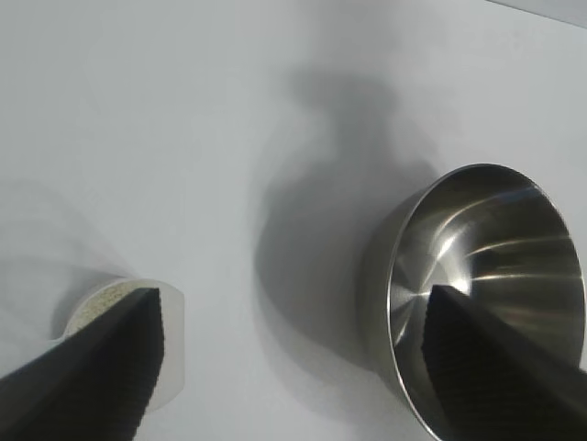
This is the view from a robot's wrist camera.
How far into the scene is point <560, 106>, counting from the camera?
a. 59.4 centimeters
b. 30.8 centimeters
a. 59.4 centimeters
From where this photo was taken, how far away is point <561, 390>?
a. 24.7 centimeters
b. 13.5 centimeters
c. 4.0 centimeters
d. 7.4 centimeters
d. 7.4 centimeters
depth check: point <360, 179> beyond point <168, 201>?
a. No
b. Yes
b. Yes
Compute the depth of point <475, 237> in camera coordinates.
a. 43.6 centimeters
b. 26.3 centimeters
a. 43.6 centimeters
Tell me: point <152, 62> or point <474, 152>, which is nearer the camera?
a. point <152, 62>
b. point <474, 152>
a. point <152, 62>
